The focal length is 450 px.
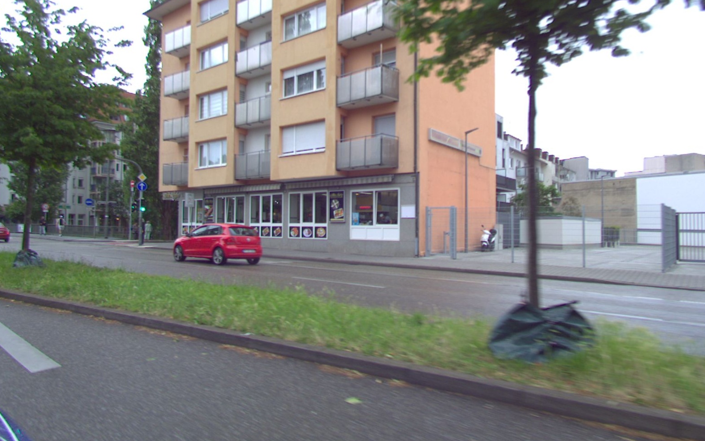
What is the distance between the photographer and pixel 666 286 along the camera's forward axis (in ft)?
38.5

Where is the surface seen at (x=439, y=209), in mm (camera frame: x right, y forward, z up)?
(3725, 19009, 455)

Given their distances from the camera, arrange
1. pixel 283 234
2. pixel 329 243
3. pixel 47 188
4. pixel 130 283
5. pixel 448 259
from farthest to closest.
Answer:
pixel 47 188, pixel 283 234, pixel 329 243, pixel 448 259, pixel 130 283

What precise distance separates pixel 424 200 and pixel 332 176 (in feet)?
14.6

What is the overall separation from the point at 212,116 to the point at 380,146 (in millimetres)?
13393

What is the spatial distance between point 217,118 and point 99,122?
13.8 m

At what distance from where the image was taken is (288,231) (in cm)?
2438

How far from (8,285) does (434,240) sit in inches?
602

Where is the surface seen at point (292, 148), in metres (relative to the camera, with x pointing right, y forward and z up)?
(-3.06, 23.05, 3.58)

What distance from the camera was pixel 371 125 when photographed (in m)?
20.9

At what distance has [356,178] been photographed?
2136 cm

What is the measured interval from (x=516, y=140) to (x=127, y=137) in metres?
47.6

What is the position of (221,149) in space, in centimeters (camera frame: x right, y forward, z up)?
(-778, 2693, 414)

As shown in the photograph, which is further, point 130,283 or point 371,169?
point 371,169

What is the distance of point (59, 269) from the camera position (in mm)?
11429

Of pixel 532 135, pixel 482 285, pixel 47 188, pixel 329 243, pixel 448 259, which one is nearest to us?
pixel 532 135

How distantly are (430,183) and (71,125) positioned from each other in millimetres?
13853

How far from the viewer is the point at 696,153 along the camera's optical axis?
64.1 metres

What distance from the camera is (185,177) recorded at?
3076cm

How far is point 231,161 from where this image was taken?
84.7ft

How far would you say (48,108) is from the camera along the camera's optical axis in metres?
11.0

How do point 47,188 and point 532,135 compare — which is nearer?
point 532,135

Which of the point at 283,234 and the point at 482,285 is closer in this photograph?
the point at 482,285
